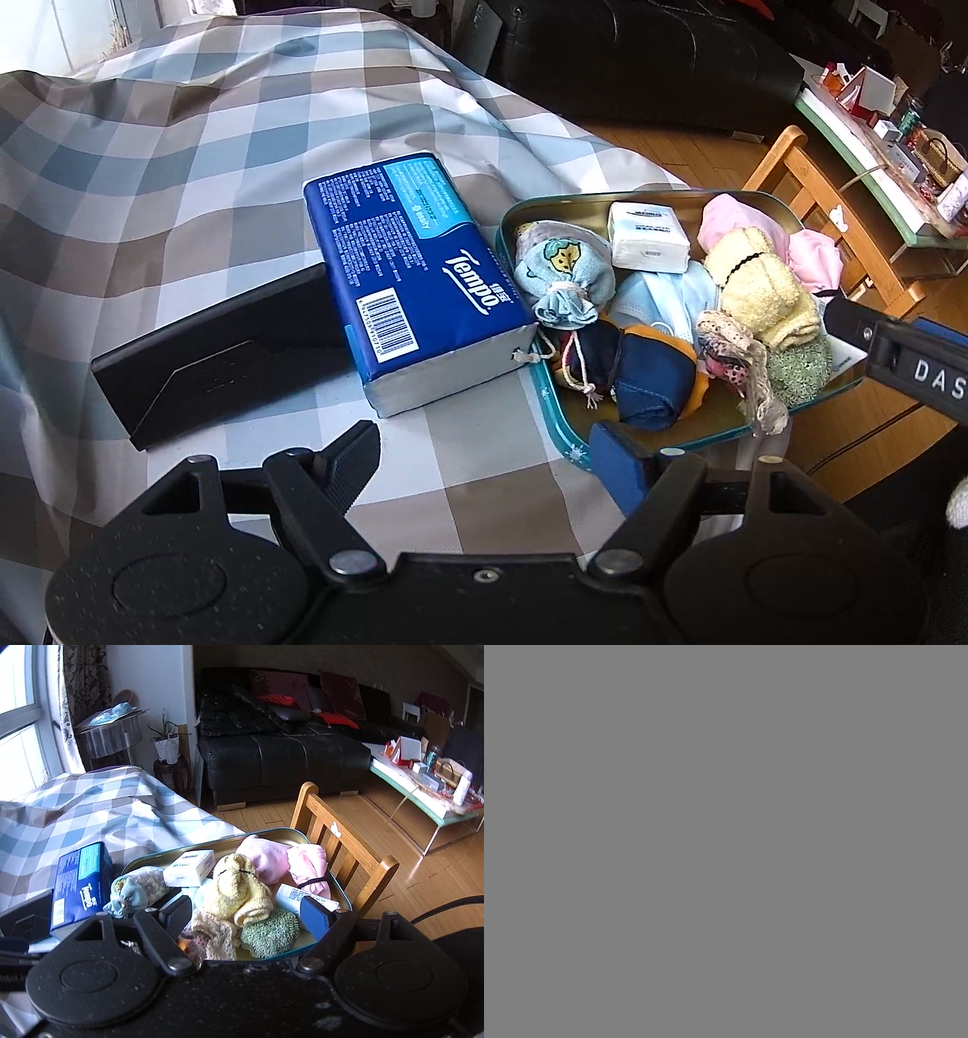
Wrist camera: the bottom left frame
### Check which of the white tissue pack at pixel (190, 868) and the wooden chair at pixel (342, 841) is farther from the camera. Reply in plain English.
The wooden chair is the more distant one.

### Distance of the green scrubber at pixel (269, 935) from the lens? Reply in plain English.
Maybe 222mm.

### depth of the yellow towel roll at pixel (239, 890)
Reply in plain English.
221mm from the camera.

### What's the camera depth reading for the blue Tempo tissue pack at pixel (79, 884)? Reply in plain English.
Roughly 248mm.

